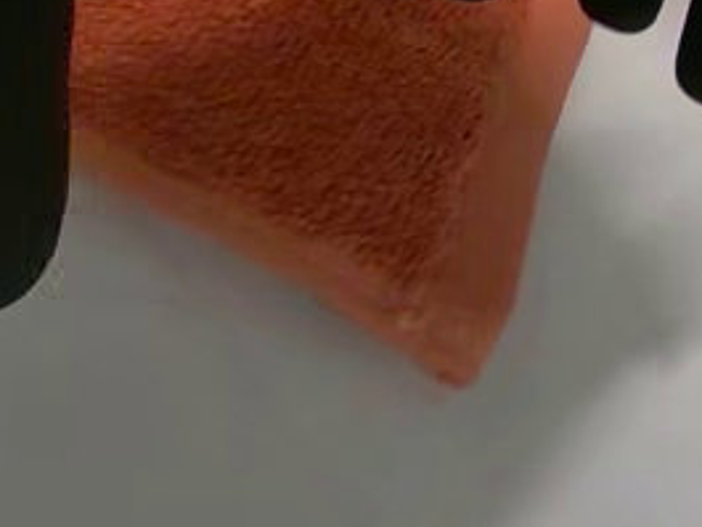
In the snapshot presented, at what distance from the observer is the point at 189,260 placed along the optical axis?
0.150m

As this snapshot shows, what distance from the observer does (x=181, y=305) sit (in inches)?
5.70

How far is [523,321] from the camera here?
0.172 meters

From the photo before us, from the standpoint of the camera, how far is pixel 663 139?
0.221 m

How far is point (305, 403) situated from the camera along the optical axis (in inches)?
5.71

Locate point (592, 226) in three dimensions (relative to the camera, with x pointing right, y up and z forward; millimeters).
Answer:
(46, 7, 194)

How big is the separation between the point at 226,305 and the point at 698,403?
0.087 meters

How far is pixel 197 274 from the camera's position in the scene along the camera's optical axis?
149 mm

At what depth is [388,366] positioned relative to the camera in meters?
0.154

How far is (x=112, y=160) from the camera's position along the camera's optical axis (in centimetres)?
15.1

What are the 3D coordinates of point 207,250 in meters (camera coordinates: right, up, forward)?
(-0.020, 0.002, 0.152)

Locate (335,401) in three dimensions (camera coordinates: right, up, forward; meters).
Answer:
(-0.002, -0.019, 0.147)

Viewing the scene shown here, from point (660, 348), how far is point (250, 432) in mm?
82

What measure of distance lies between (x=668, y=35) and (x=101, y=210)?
15.6 cm

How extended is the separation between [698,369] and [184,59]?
10.4 cm

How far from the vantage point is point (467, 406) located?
0.514 ft

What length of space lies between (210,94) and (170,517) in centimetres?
6.6
